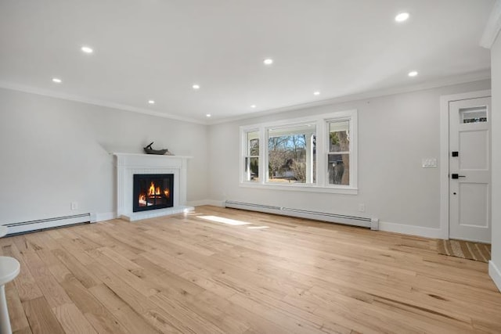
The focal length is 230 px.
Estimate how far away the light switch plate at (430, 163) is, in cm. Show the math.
Opposite edges: (421, 163), (437, 163)
True span ≈ 24.8 cm
Apparent span = 437 − 421 = 16 px
Distance = focal length × true span ÷ apparent span = 230 × 24.8 ÷ 16 = 356.5 cm
